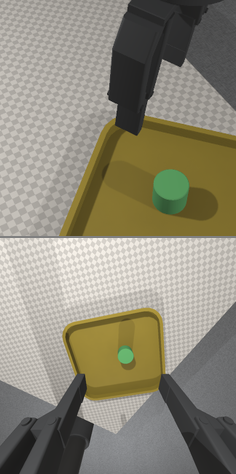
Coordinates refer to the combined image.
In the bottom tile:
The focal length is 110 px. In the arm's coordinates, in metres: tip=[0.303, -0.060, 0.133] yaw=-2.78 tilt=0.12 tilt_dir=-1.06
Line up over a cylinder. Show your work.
Cylinder: at (125, 354)
Spot straight below the gripper: (120, 343)
Gap right in the picture ≈ 0.012 m
Gap up in the picture ≈ -0.020 m
Picture right, in the arm's axes = (cos(yaw), sin(yaw)) = (cos(-2.78), sin(-2.78)) = (-0.935, -0.354)
Picture up, in the arm's axes = (-sin(yaw), cos(yaw)) = (0.354, -0.935)
Move = gap right · picture right + gap up · picture up = 0.012 · (-0.935, -0.354) + (-0.020) · (0.354, -0.935) = (-0.018, 0.014) m
Target = tip + move = (0.303, -0.060) + (-0.018, 0.014) = (0.285, -0.046) m
Distance to move = √((-0.018)² + 0.014²) = 0.023 m
Lined up already (within 0.02 m)? 0.023 ≥ 0.02, so no
